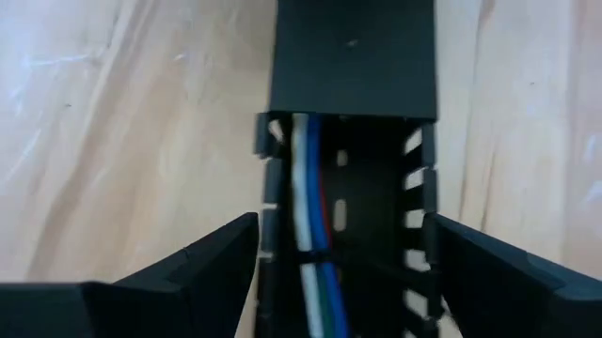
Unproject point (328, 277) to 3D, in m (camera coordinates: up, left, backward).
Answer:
(-0.037, -0.009, -0.106)

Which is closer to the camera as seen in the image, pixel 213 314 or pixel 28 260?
pixel 213 314

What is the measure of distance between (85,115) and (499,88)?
19.4cm

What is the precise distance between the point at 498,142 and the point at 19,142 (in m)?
0.216

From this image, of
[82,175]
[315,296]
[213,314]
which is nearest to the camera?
[213,314]

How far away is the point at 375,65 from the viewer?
0.312ft

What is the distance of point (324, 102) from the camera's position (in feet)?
0.303

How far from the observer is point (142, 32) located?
0.148m

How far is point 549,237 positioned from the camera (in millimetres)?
131

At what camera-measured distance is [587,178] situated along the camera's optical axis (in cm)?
13.6

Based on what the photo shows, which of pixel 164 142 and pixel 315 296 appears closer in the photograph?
pixel 315 296

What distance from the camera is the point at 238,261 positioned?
8.4 centimetres

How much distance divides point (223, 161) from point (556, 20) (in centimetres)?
17.7

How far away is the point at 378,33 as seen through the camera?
9.7cm

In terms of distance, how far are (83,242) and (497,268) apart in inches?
5.86

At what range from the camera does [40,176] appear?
0.132m

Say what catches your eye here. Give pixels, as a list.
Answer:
- cables (314, 216)
- thin dark band (320, 255)

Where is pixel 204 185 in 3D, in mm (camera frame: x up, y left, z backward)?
(-6, 43, -134)
